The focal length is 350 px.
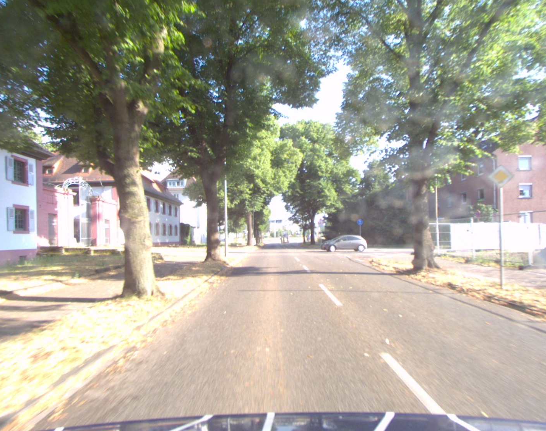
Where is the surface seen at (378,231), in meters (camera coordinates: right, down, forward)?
(12.05, 1.93, 40.12)

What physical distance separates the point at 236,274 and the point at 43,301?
7125 mm

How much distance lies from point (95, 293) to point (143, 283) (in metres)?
3.21

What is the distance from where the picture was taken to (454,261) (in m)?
16.8

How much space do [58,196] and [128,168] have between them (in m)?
22.1

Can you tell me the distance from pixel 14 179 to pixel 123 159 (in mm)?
18617

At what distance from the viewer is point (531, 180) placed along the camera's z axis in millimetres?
34783

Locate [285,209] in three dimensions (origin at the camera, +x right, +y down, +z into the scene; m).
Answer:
(2.37, -1.08, 64.40)

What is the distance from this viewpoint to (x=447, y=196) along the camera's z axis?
148 feet

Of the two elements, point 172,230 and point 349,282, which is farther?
point 172,230

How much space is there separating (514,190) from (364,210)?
50.1 ft

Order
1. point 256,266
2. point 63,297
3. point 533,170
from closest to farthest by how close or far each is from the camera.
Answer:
point 63,297, point 256,266, point 533,170

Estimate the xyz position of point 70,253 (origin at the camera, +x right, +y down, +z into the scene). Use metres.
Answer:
(-13.72, 2.58, 23.65)

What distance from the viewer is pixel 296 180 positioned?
47989mm

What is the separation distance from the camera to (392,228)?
129ft

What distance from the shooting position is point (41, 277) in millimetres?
12129

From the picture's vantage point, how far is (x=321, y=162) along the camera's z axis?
46852 mm

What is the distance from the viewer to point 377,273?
13829 millimetres

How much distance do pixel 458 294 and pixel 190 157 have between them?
40.5ft

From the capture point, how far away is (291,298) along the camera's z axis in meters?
8.72

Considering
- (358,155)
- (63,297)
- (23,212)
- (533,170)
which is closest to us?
(63,297)

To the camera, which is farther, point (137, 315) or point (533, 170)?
point (533, 170)

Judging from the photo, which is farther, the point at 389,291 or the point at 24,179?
the point at 24,179
